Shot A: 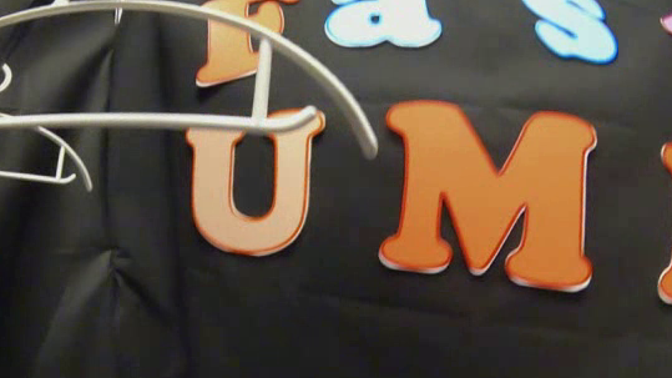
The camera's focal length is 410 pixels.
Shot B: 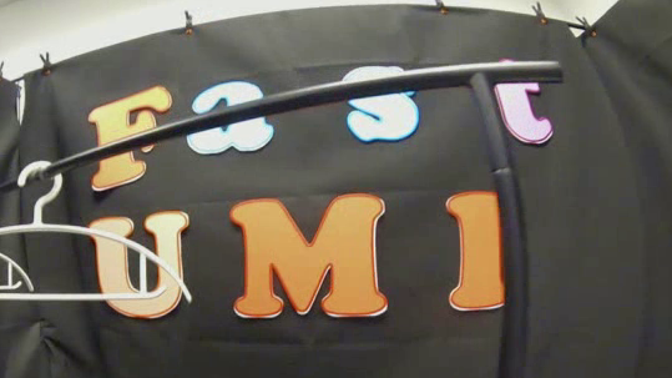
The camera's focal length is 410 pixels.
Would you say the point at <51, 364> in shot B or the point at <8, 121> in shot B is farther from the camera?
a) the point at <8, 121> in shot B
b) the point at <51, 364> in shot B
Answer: a
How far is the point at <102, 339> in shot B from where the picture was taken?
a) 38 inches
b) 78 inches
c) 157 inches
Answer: a
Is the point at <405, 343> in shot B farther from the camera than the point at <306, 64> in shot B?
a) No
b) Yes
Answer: a
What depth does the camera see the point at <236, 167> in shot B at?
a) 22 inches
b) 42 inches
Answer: b
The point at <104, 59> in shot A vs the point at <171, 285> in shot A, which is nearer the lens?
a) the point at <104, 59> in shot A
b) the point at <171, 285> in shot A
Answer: b
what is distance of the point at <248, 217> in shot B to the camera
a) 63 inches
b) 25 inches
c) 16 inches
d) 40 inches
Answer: d
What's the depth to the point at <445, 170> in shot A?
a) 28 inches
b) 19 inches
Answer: a
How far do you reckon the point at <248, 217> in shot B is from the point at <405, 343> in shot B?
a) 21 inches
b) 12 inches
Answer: a
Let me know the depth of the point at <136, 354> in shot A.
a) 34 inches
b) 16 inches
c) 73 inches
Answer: a
